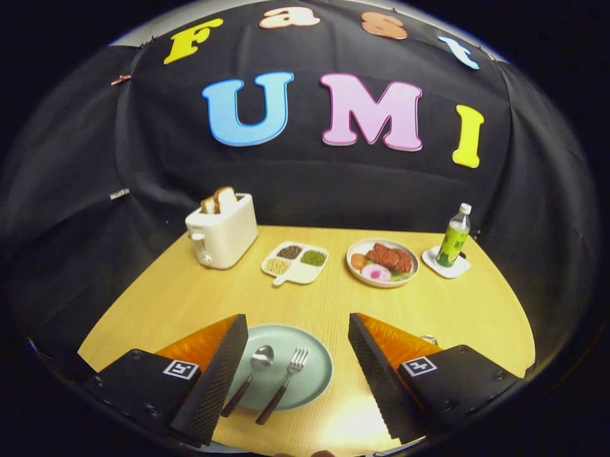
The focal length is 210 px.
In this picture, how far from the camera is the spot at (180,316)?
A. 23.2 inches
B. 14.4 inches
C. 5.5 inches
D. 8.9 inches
B. 14.4 inches
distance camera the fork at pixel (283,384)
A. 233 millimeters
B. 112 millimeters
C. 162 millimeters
A. 233 millimeters
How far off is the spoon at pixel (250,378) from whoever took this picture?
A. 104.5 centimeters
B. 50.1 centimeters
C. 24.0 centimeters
C. 24.0 centimeters
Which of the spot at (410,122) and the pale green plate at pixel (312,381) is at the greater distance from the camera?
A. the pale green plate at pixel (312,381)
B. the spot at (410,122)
B. the spot at (410,122)
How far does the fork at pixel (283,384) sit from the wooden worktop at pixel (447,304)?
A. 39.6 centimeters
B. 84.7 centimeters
A. 39.6 centimeters
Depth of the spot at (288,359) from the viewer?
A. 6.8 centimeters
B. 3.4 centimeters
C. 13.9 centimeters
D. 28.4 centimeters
D. 28.4 centimeters
